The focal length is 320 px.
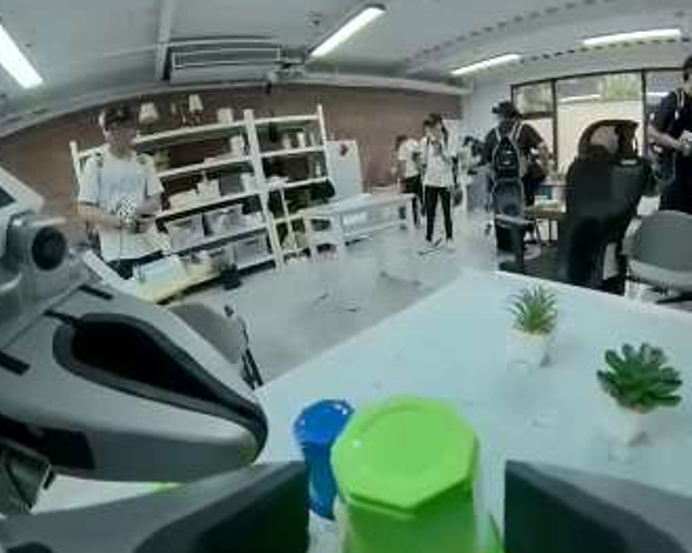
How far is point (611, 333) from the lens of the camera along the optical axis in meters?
0.337

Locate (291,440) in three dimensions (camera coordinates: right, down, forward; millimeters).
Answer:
(-61, 167, 305)

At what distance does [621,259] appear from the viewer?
112.7cm

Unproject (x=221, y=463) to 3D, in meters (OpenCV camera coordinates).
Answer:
(-0.047, 0.066, 0.103)

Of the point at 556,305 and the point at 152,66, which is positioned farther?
the point at 152,66

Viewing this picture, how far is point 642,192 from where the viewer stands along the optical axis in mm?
990

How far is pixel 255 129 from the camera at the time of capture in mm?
3894

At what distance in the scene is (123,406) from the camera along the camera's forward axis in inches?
3.67

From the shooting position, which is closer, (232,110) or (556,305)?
(556,305)

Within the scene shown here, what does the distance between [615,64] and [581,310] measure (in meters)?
5.829

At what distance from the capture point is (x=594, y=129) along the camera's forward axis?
919mm

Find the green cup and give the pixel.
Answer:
(411, 501)

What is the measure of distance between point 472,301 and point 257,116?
4.392m

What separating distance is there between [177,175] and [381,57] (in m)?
3.442

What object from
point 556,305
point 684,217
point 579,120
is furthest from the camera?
point 579,120

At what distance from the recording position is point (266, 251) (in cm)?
423.1

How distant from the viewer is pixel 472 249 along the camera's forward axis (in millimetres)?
3493

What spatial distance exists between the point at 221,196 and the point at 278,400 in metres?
3.887
